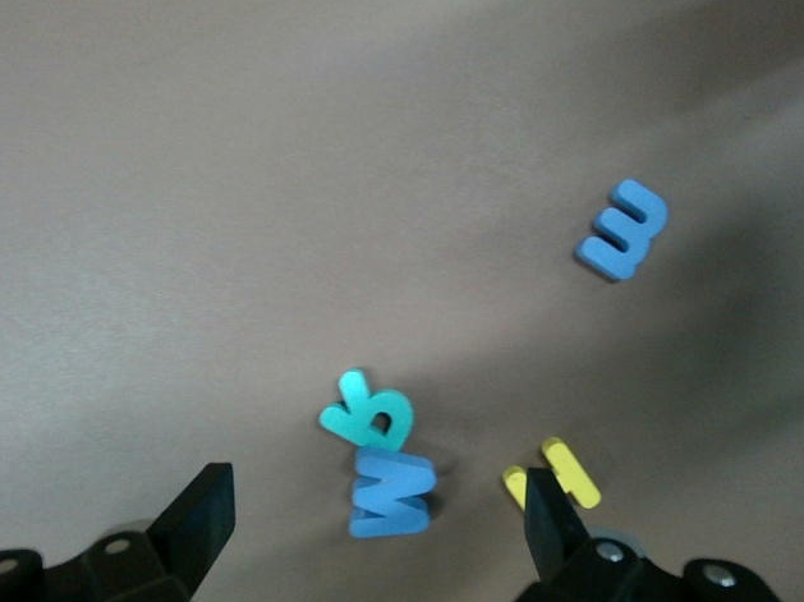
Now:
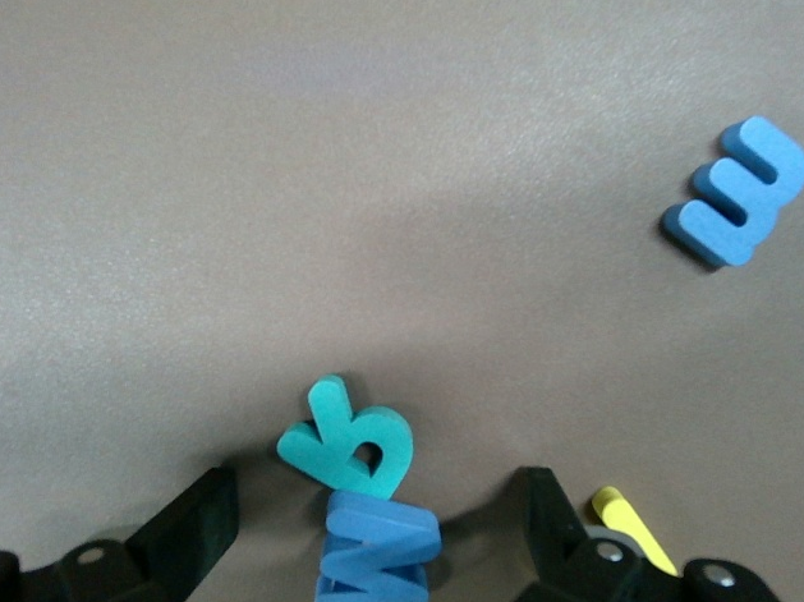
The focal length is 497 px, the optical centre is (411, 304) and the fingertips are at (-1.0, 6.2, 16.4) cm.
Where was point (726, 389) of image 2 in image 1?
[628, 364]
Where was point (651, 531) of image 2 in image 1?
[584, 469]
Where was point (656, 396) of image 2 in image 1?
[580, 372]
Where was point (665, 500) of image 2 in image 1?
[593, 446]
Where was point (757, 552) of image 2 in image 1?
[662, 481]
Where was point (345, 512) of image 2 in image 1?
[368, 459]
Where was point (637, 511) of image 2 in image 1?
[574, 455]
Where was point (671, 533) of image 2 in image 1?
[600, 470]
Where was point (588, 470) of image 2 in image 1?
[537, 427]
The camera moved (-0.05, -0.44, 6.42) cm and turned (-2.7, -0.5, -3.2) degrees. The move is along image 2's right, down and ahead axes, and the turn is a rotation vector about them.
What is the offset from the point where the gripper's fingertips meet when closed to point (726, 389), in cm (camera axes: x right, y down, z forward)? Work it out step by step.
Same point in image 1: (628, 364)
Lens distortion: small
With the camera's turn undone = (628, 364) rotated by (2.7, 0.5, 3.2) degrees = (629, 353)
Disparity in x = 629 - 726 = -97 px
Pixels from centre = 629 - 411 = 218 px
Depth = (focal length × move right - pixels from centre × move ahead) / disparity = (497 × (-0.05) - 218 × 6.42) / (-97) = (-24.85 - 1399.56) / (-97) = -1424.41 / (-97) = 14.7 cm
Right of the camera = (x - centre x) × depth / focal length = (726 - 411) × 14.7 / 497 = 9.3 cm
Down from the camera = (y - centre y) × depth / focal length = (389 - 304) × 14.7 / 497 = 2.5 cm
Offset = (right, down, depth) - fingertips = (9.3, 2.5, 14.7) - (-1.0, 6.2, 16.4) = (10.3, -3.7, -1.7) cm
If I closed now, would that point be between the fingertips? no
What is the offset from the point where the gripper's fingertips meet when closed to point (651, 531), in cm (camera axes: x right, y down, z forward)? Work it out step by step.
Same point in image 1: (584, 469)
Lens distortion: small
With the camera's turn undone = (584, 469) rotated by (2.7, 0.5, 3.2) degrees = (578, 453)
Disparity in y = 453 - 531 = -78 px
Pixels from centre = 453 - 304 = 149 px
Depth = (focal length × move down - pixels from centre × move ahead) / disparity = (497 × (-0.44) - 149 × 6.42) / (-78) = (-218.68 - 956.58) / (-78) = -1175.26 / (-78) = 15.1 cm
Right of the camera = (x - centre x) × depth / focal length = (651 - 411) × 15.1 / 497 = 7.3 cm
Down from the camera = (y - centre y) × depth / focal length = (531 - 304) × 15.1 / 497 = 6.9 cm
Offset = (right, down, depth) - fingertips = (7.3, 6.9, 15.1) - (-1.0, 6.2, 16.4) = (8.3, 0.7, -1.3) cm
If I closed now, would that point be between the fingertips? no
